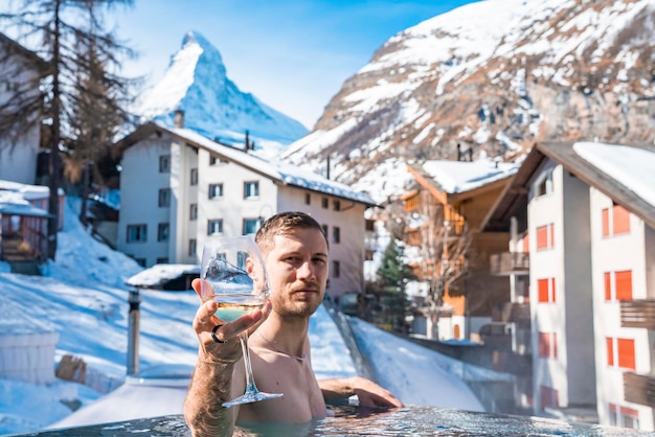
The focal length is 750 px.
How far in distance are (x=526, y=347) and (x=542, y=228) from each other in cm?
400

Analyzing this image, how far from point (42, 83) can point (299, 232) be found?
73.3ft

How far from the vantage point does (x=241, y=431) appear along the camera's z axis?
2553mm

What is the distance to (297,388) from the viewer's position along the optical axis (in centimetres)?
292

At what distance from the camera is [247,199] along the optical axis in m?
31.1

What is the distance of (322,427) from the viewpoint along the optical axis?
2846 millimetres

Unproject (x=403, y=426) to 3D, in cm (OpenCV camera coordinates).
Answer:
(30, 82, 297)

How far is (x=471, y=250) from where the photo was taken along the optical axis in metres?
32.2

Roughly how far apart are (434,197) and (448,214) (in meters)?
1.33

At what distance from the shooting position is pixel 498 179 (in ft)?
107

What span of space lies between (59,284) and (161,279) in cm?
629

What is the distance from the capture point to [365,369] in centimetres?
2095

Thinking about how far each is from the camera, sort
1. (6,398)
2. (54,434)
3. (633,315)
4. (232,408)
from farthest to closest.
1. (633,315)
2. (6,398)
3. (54,434)
4. (232,408)

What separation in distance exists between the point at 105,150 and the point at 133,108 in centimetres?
281

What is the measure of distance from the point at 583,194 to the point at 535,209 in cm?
235

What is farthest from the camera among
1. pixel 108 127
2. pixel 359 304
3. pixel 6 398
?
pixel 359 304

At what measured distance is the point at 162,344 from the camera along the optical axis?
18.5 metres

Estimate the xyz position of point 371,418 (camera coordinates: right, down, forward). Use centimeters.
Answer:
(19, 85, 318)

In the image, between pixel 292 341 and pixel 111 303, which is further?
pixel 111 303

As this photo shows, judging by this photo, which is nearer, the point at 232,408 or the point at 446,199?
the point at 232,408

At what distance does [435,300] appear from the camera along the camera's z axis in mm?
31594

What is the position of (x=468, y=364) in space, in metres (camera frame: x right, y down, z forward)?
(4.85, 5.03, 25.89)

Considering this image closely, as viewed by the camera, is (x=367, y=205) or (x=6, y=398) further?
(x=367, y=205)
